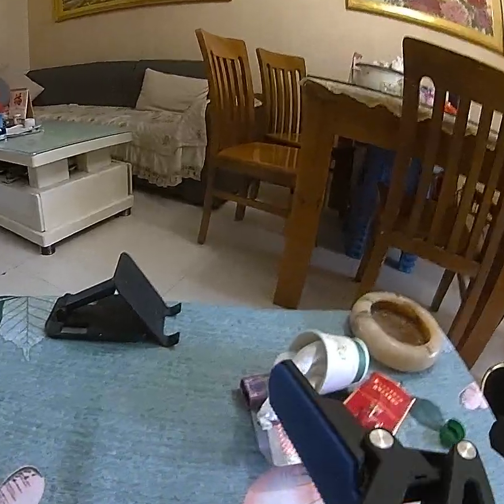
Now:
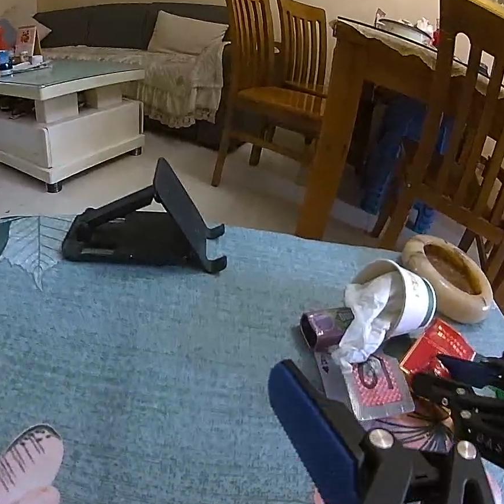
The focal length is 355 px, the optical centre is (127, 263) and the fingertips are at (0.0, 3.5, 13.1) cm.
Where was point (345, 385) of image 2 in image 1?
[268, 437]
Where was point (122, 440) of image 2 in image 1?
[87, 478]
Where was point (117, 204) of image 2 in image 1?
[88, 292]
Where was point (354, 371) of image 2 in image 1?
[274, 428]
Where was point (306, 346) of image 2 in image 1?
[244, 405]
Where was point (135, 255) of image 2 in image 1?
[104, 333]
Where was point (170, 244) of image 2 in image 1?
[133, 323]
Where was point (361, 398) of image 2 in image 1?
[280, 447]
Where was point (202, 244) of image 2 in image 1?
[160, 322]
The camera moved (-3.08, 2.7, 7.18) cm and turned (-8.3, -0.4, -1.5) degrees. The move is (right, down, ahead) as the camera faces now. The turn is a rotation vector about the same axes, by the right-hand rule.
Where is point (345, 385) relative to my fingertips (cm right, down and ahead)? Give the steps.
In image 1: (268, 437)
Lens distortion: too large to triangulate
Estimated depth ≈ 19.2 cm
Right of the camera ≈ 14.4 cm
Down from the camera ≈ 8.1 cm
Offset = (right, down, depth) - fingertips = (14.4, 8.1, 19.2) - (0.0, 3.5, 13.1) = (14.4, 4.6, 6.1) cm
Would closing now pinch that exact spot? no
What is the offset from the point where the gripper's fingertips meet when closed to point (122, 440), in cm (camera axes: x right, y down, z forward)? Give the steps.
In image 1: (87, 478)
Lens distortion: too large to triangulate
Estimated depth ≈ 19.5 cm
Right of the camera ≈ -0.3 cm
Down from the camera ≈ 10.6 cm
Offset = (right, down, depth) - fingertips = (-0.3, 10.6, 19.5) - (0.0, 3.5, 13.1) = (-0.3, 7.1, 6.4) cm
Would closing now pinch that exact spot? no
